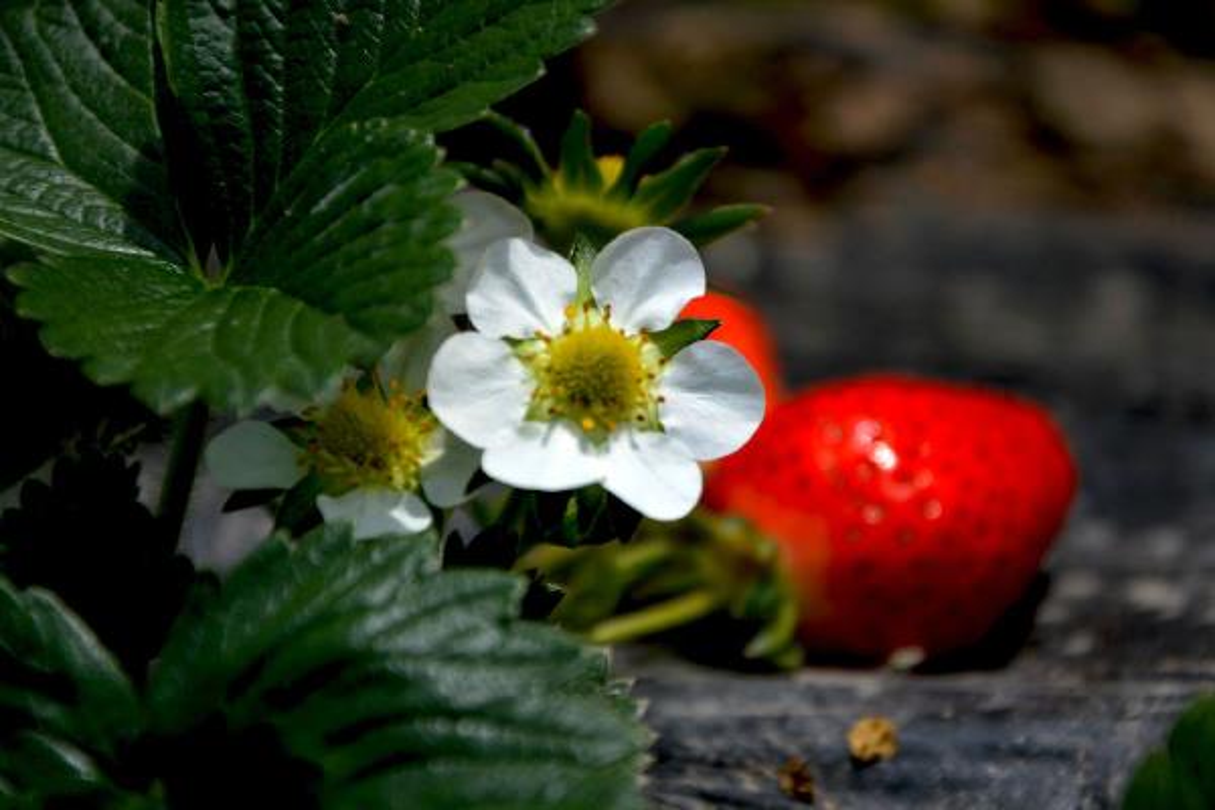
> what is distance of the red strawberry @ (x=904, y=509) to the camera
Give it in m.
approximately 0.266 m
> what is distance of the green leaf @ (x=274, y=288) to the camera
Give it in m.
approximately 0.186 m
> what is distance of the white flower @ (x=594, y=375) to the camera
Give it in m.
approximately 0.190 m
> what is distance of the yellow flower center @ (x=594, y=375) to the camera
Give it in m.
approximately 0.190 m
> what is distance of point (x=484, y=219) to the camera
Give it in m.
approximately 0.200 m
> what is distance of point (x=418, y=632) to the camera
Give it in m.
approximately 0.177 m
